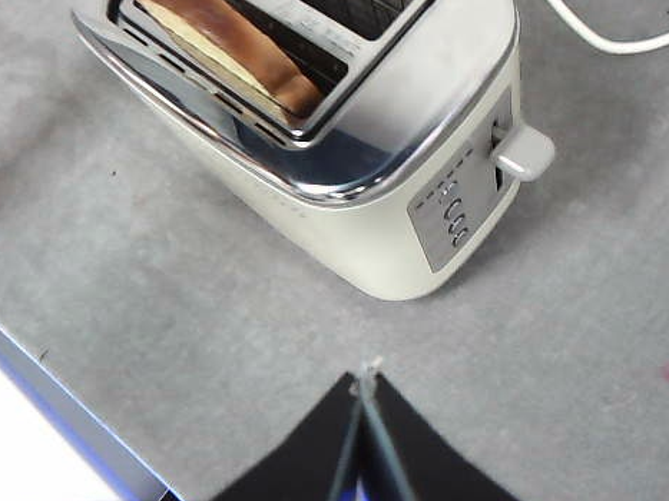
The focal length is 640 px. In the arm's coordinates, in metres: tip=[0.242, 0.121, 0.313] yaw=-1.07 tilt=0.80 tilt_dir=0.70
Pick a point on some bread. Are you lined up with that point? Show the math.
Bread: at (205, 26)
Spot straight below the gripper: (459, 490)
Error right in the picture ≈ -0.089 m
Error up in the picture ≈ 0.177 m
Picture right, in the arm's axes = (cos(yaw), sin(yaw)) = (cos(-1.07), sin(-1.07)) = (0.480, -0.877)
Picture up, in the arm's axes = (-sin(yaw), cos(yaw)) = (0.877, 0.480)
Move = error right · picture right + error up · picture up = -0.089 · (0.480, -0.877) + 0.177 · (0.877, 0.480) = (0.113, 0.163) m
Goal = tip + move = (0.242, 0.121) + (0.113, 0.163) = (0.355, 0.284) m
Length of the move = √(0.113² + 0.163²) = 0.198 m
Lined up (within 0.02 m)? 0.198 ≥ 0.02, so no
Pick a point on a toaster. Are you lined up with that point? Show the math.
Toaster: at (390, 183)
Spot straight below the gripper: (459, 490)
Error right in the picture ≈ -0.015 m
Error up in the picture ≈ 0.120 m
Picture right, in the arm's axes = (cos(yaw), sin(yaw)) = (cos(-1.07), sin(-1.07)) = (0.480, -0.877)
Picture up, in the arm's axes = (-sin(yaw), cos(yaw)) = (0.877, 0.480)
Move = error right · picture right + error up · picture up = -0.015 · (0.480, -0.877) + 0.120 · (0.877, 0.480) = (0.098, 0.071) m
Goal = tip + move = (0.242, 0.121) + (0.098, 0.071) = (0.340, 0.192) m
Length of the move = √(0.098² + 0.071²) = 0.121 m
Lined up (within 0.02 m)? 0.121 ≥ 0.02, so no
